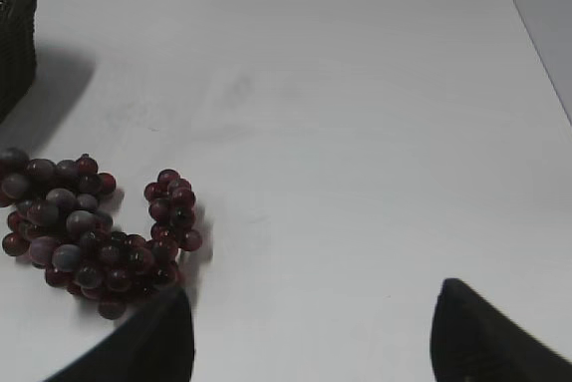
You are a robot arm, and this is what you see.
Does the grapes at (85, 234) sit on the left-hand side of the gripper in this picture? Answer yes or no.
Yes.
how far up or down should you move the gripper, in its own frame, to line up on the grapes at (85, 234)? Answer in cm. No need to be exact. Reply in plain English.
Move 7 cm down.
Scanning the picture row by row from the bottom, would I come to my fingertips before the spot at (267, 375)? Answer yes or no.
No.
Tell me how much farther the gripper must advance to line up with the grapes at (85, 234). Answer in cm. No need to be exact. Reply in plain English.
Approx. 20 cm.
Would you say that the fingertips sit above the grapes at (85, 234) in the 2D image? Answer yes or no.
No.
